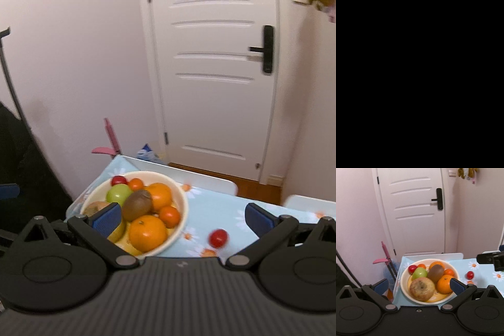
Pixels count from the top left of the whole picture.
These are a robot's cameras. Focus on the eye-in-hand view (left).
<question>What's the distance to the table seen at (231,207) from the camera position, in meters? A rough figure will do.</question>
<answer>It's about 0.35m away.</answer>
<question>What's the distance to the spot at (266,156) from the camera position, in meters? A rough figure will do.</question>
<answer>It's about 1.23m away.</answer>
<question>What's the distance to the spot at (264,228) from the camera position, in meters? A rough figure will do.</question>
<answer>It's about 0.10m away.</answer>
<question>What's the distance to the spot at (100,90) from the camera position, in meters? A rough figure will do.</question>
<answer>It's about 0.91m away.</answer>
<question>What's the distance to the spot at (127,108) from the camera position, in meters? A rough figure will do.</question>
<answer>It's about 1.14m away.</answer>
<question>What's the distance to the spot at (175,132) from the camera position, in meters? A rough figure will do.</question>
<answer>It's about 1.48m away.</answer>
